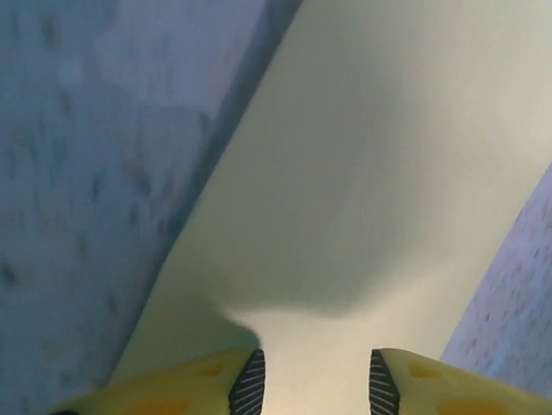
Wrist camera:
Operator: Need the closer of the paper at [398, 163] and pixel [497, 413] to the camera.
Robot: pixel [497, 413]
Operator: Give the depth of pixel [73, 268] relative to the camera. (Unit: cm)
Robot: 6.5
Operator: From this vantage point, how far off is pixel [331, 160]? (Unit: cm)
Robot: 8.0
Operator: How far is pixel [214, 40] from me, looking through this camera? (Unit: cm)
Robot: 6.1
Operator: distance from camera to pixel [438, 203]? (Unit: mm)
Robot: 101
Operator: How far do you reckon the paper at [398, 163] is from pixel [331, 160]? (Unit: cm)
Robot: 1.7
